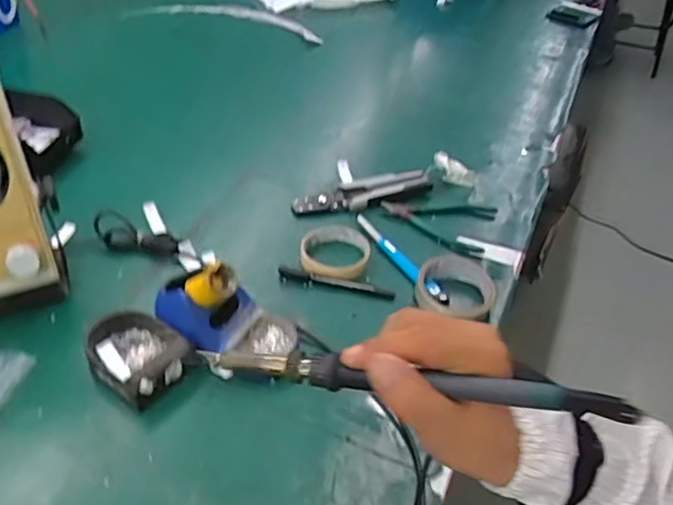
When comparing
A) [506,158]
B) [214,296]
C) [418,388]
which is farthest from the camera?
[506,158]

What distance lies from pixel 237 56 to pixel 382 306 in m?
0.83

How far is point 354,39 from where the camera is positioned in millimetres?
1324

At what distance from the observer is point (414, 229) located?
2.527ft

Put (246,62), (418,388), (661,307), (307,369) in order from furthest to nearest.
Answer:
1. (661,307)
2. (246,62)
3. (307,369)
4. (418,388)

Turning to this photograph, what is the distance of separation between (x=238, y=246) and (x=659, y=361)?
1.44 m

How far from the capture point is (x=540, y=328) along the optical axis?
1731mm

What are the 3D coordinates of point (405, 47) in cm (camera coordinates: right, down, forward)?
(15.4, -45.6, 133.5)

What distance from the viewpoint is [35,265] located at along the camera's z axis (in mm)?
585

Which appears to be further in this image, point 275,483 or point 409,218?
point 409,218

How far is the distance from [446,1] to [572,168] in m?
0.54

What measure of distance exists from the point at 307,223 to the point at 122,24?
2.361 feet

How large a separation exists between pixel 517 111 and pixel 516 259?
40.9 cm

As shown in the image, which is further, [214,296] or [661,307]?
[661,307]

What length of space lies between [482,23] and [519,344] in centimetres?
91.1

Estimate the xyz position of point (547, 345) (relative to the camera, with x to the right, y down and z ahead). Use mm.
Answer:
(617, 273, 1753)

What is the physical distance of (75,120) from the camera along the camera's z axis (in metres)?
0.86

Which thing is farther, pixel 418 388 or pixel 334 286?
pixel 334 286

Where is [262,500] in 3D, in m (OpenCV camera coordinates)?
(-0.061, 0.205, 0.495)

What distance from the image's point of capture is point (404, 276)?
0.71 m

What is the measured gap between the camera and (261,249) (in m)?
0.77

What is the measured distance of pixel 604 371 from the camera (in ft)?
5.75

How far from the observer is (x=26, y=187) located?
566 mm
